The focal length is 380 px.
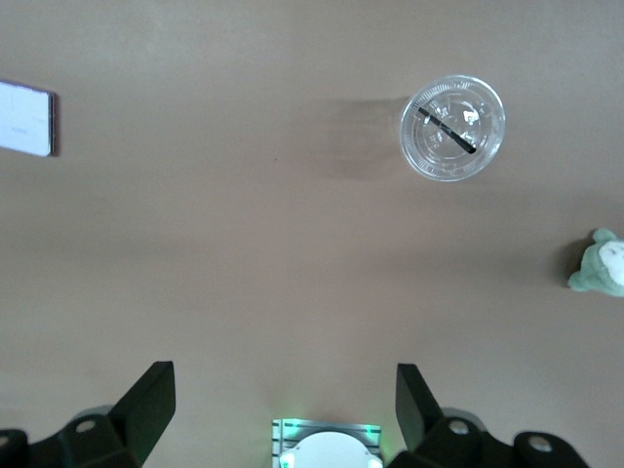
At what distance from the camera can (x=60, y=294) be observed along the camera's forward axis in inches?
23.74

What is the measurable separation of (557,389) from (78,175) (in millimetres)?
822

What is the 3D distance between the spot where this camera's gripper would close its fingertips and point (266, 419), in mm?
587

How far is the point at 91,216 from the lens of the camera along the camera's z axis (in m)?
0.55

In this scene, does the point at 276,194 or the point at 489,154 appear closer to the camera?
the point at 489,154

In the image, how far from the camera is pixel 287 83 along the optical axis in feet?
1.56

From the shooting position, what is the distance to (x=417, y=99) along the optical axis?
353 mm

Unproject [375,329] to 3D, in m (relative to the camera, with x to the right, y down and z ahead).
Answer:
(0.097, 0.149, 0.599)

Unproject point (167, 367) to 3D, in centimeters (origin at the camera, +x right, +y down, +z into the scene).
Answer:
(-5.6, 5.0, 14.2)

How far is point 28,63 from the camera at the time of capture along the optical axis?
482 millimetres

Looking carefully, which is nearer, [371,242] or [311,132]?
[311,132]

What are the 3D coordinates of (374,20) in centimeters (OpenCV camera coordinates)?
(7.2, -25.7, 44.8)

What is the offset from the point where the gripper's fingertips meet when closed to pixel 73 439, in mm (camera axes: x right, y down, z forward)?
(-54, -5, -64)

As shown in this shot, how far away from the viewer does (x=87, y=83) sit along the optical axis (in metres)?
0.49

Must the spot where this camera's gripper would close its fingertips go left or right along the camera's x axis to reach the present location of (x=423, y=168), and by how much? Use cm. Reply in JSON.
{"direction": "right", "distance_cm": 11.8}

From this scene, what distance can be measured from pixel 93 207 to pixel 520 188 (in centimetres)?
60.5

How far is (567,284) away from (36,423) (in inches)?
37.69

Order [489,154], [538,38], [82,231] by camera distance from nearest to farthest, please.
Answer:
[489,154] → [538,38] → [82,231]

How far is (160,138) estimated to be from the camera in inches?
20.01

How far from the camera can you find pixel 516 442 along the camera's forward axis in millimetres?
98

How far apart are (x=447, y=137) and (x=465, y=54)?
16.6 centimetres

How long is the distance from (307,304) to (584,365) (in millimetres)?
460

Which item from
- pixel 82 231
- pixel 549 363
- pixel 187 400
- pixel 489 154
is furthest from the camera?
pixel 187 400

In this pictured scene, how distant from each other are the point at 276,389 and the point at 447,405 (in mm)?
296

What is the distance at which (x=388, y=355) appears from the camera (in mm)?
616

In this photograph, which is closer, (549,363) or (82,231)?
(82,231)

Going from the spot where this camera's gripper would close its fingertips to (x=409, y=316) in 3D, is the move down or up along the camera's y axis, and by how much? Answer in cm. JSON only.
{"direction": "down", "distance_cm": 6.6}
